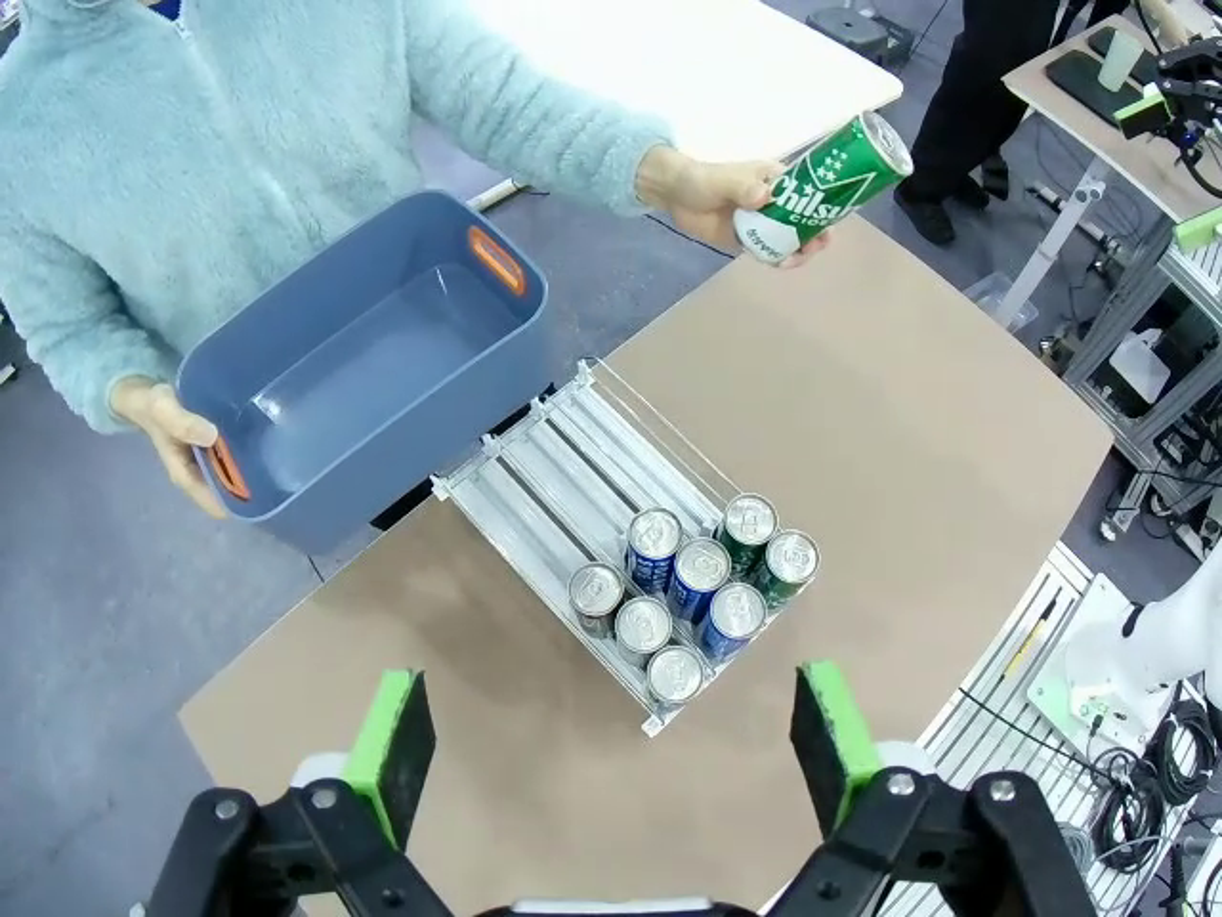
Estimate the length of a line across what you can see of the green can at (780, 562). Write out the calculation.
True size ≈ 5.2 cm
Edges: (766, 548), (805, 587)
Size in the image = sqrt((805 - 766)^2 + (587 - 548)^2) = 55 px
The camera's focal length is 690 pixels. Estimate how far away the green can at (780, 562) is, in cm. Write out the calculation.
Distance from the camera = focal length * true size / size in the image = 690 * 5.2 / 55 = 65.2 cm
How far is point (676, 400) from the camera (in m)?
0.849
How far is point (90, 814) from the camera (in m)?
1.289
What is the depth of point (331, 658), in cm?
71.2
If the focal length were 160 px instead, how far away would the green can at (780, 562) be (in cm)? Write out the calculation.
Distance from the camera = focal length * true size / size in the image = 160 * 5.2 / 55 = 15.1 cm
